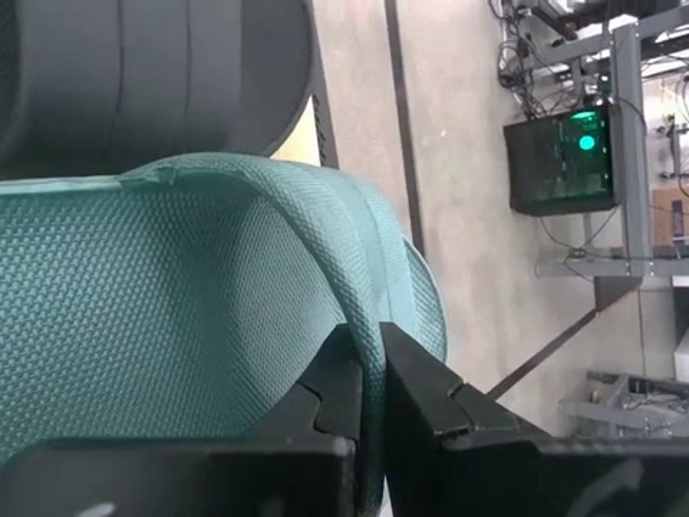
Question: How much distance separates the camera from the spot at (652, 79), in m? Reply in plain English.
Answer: From the lens, the spot at (652, 79) is about 2.470 meters away.

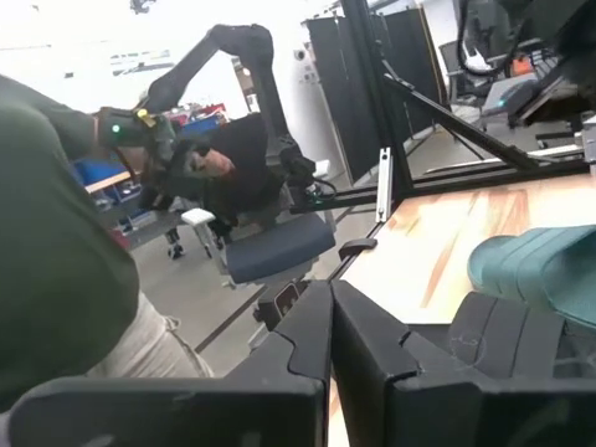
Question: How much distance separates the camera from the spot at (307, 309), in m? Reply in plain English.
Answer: From the lens, the spot at (307, 309) is about 0.085 meters away.

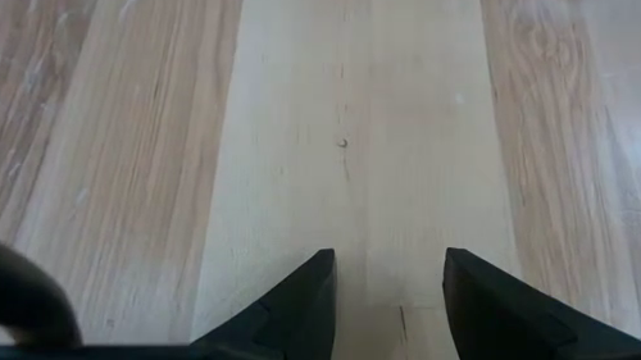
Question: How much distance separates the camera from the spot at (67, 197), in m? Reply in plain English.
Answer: From the lens, the spot at (67, 197) is about 0.119 meters away.

